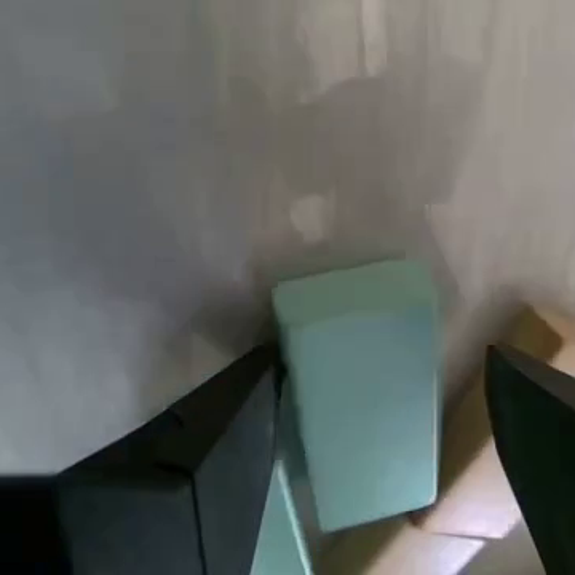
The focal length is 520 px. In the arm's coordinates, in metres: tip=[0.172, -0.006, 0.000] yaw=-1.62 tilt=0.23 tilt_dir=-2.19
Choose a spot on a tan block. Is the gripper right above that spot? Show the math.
Tan block: at (384, 548)
Going straight down, the gripper lands at: (379, 378)
Error right in the picture ≈ 0.005 m
Error up in the picture ≈ -0.059 m
Picture right, in the arm's axes = (cos(yaw), sin(yaw)) = (cos(-1.62), sin(-1.62)) = (-0.049, -0.999)
Picture up, in the arm's axes = (-sin(yaw), cos(yaw)) = (0.999, -0.049)
Move = error right · picture right + error up · picture up = 0.005 · (-0.049, -0.999) + (-0.059) · (0.999, -0.049) = (-0.059, -0.002) m
Goal = tip + move = (0.172, -0.006) + (-0.059, -0.002) = (0.113, -0.008) m
Length of the move = √((-0.059)² + (-0.002)²) = 0.059 m
Lined up (within 0.02 m)? 0.059 ≥ 0.02, so no
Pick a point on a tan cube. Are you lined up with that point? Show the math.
Tan cube: at (476, 511)
Going straight down, the gripper lands at: (379, 378)
Error right in the picture ≈ 0.028 m
Error up in the picture ≈ -0.047 m
Picture right, in the arm's axes = (cos(yaw), sin(yaw)) = (cos(-1.62), sin(-1.62)) = (-0.049, -0.999)
Picture up, in the arm's axes = (-sin(yaw), cos(yaw)) = (0.999, -0.049)
Move = error right · picture right + error up · picture up = 0.028 · (-0.049, -0.999) + (-0.047) · (0.999, -0.049) = (-0.048, -0.026) m
Goal = tip + move = (0.172, -0.006) + (-0.048, -0.026) = (0.124, -0.032) m
Length of the move = √((-0.048)² + (-0.026)²) = 0.055 m
Lined up (within 0.02 m)? 0.055 ≥ 0.02, so no
